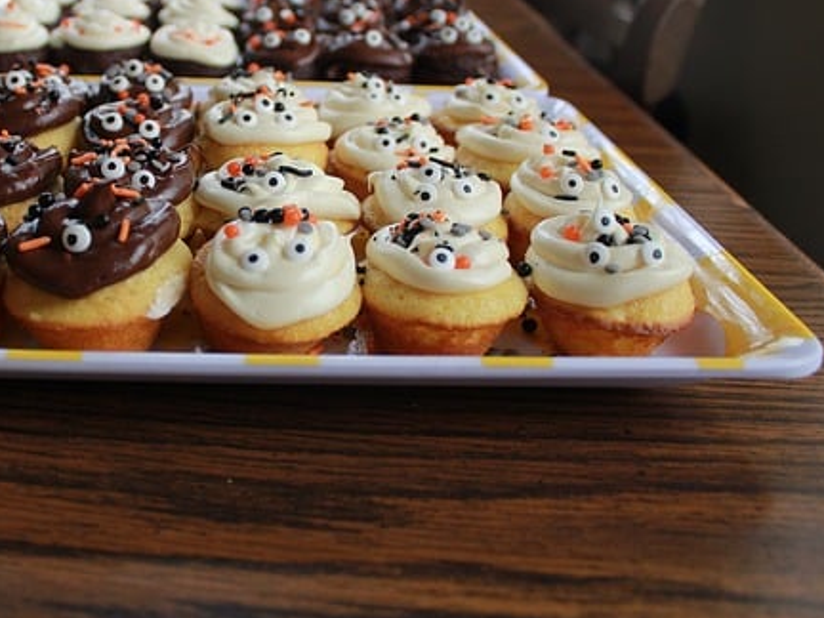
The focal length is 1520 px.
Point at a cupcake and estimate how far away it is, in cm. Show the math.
Location: (96, 269)
Endpoints: (4, 296), (184, 243)
Apparent span = sqrt((184 - 4)^2 + (296 - 243)^2) = 188 px
True span ≈ 5.0 cm
Depth = focal length * true span / apparent span = 1520 * 5.0 / 188 = 40.4 cm
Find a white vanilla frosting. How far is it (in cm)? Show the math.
Location: (603, 260)
Endpoints: (525, 254), (693, 266)
Apparent span = sqrt((693 - 525)^2 + (266 - 254)^2) = 168 px
True span ≈ 4.5 cm
Depth = focal length * true span / apparent span = 1520 * 4.5 / 168 = 40.7 cm
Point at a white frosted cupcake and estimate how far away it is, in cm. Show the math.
Location: (271, 191)
Endpoints: (195, 189), (357, 199)
Apparent span = sqrt((357 - 195)^2 + (199 - 189)^2) = 162 px
True span ≈ 4.9 cm
Depth = focal length * true span / apparent span = 1520 * 4.9 / 162 = 46.0 cm
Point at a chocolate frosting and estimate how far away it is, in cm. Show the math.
Location: (90, 239)
Endpoints: (8, 258), (180, 220)
Apparent span = sqrt((180 - 8)^2 + (258 - 220)^2) = 176 px
True span ≈ 4.7 cm
Depth = focal length * true span / apparent span = 1520 * 4.7 / 176 = 40.6 cm
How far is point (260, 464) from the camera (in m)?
0.368
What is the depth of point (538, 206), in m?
0.461
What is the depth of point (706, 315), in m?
0.423
